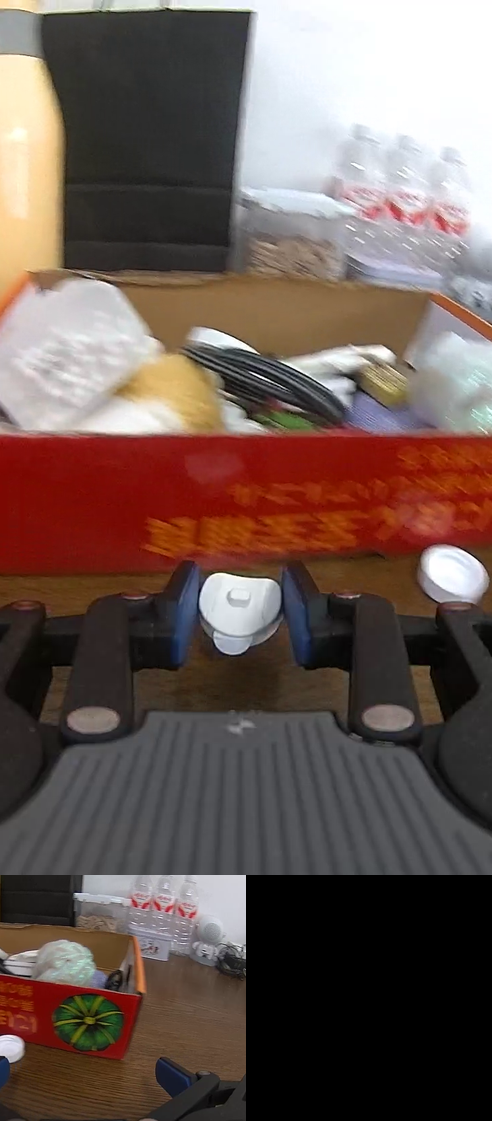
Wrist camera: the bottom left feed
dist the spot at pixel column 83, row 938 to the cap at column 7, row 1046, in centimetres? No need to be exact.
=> About 25cm
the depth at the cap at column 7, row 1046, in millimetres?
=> About 177mm
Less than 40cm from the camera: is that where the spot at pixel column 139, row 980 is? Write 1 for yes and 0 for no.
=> 1
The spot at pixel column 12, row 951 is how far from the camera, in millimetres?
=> About 387mm
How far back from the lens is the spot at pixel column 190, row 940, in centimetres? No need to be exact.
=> About 59cm
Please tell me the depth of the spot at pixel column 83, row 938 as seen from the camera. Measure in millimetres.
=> About 375mm
